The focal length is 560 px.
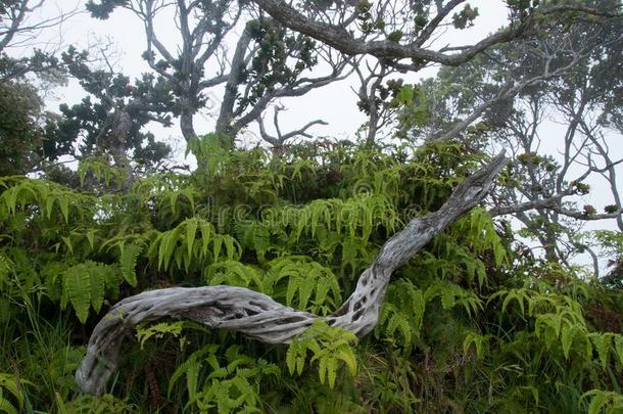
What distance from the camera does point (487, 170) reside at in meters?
3.54

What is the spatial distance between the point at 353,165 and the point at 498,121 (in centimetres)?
1716

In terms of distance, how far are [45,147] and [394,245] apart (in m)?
12.0

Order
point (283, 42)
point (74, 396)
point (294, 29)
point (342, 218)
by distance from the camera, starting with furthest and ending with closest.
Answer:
point (283, 42) > point (294, 29) > point (342, 218) > point (74, 396)

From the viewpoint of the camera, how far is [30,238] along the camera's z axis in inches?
142

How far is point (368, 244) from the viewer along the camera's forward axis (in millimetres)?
3656

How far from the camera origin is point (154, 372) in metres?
3.05

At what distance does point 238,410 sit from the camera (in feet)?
9.04

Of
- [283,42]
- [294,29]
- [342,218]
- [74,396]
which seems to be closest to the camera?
[74,396]

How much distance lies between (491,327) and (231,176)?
82.2 inches

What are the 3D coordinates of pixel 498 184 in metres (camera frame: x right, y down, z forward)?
(1.52, -0.18, 4.52)

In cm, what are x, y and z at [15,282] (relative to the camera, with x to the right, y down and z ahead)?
(-173, 44, 326)

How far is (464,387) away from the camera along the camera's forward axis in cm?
337

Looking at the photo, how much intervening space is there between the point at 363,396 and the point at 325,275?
68cm

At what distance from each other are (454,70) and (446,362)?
739 inches

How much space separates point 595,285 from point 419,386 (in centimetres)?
185

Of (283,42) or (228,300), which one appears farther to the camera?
(283,42)

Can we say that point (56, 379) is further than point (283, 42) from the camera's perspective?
No

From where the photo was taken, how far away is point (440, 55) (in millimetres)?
6016

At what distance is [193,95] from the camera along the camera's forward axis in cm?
1645

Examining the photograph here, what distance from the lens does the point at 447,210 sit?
3518 millimetres

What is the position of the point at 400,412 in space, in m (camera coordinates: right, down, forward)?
(0.50, 1.15, 3.12)

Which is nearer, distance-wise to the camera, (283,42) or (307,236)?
(307,236)
